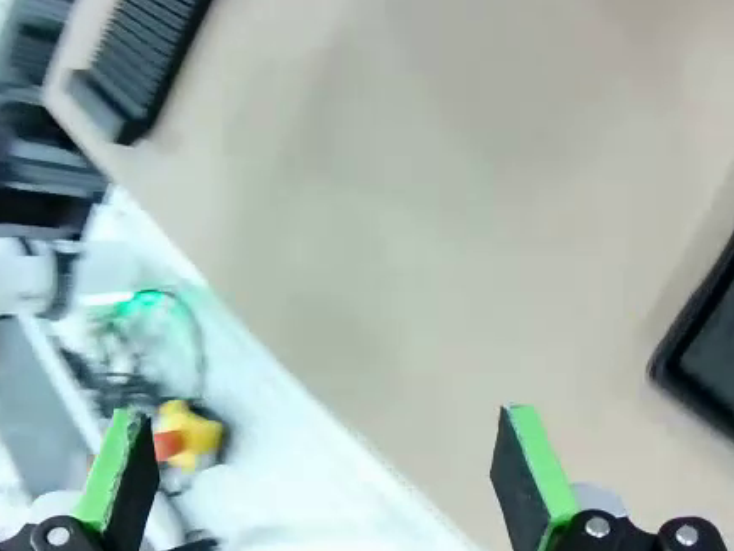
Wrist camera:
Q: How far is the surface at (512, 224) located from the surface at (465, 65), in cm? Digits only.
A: 13.0
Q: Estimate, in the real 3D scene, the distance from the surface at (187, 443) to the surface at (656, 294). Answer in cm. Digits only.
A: 61.3
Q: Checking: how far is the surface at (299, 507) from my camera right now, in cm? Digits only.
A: 72.7
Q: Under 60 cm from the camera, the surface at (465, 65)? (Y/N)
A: Y
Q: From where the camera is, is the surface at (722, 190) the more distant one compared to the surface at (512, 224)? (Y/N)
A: N
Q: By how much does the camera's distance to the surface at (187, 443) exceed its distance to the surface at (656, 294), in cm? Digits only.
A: 39.4
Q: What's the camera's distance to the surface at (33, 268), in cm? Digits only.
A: 77.0
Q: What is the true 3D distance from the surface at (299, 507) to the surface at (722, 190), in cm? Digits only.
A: 60.4
